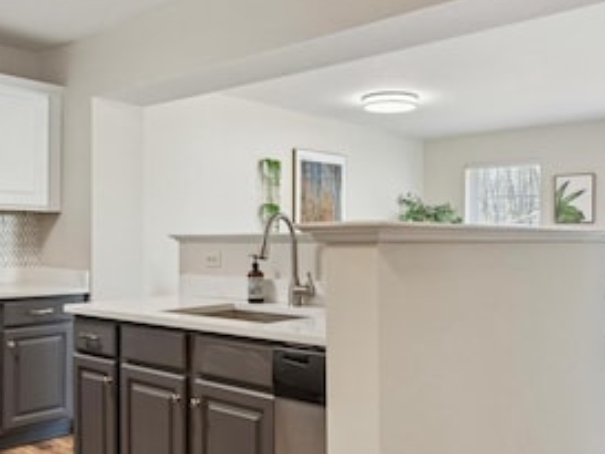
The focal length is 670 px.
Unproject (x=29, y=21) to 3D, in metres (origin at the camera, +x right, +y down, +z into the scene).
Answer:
(-1.61, -1.22, 3.99)

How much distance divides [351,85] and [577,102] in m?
2.20

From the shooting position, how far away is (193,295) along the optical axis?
3.44 m

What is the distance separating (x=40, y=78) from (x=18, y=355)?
6.36ft

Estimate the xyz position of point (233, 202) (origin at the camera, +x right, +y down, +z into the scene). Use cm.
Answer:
(-59, -21, 583)

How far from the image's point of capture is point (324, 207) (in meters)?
6.87

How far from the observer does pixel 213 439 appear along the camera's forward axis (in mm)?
2342

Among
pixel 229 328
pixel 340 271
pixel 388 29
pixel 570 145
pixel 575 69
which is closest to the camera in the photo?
pixel 340 271

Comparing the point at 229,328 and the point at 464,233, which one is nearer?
the point at 464,233

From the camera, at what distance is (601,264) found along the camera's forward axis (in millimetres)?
2139

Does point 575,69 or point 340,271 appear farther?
point 575,69

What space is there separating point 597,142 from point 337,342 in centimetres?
648

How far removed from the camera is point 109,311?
2.82m

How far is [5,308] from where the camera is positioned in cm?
374

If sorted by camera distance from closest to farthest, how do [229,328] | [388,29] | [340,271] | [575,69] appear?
[340,271] → [229,328] → [388,29] → [575,69]

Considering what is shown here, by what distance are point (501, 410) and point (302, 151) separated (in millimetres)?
5172

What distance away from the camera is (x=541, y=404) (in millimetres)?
1772

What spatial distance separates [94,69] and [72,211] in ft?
3.00

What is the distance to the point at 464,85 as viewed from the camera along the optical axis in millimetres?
5390

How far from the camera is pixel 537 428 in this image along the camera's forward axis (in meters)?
1.75

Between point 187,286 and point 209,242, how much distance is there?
275 millimetres

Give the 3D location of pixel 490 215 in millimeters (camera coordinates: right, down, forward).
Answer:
(2229, -132, 7855)
